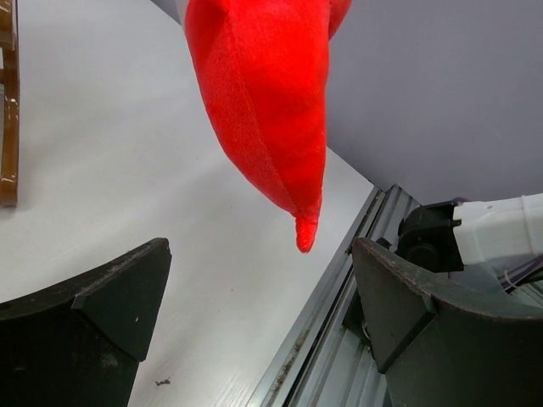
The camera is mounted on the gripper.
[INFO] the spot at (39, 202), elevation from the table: 0 millimeters
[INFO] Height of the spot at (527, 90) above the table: 280 millimeters
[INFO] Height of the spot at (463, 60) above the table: 259 millimeters
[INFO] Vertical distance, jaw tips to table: 203 millimeters
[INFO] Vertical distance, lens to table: 311 millimeters
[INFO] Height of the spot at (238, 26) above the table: 262 millimeters
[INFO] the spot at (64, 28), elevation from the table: 0 millimeters
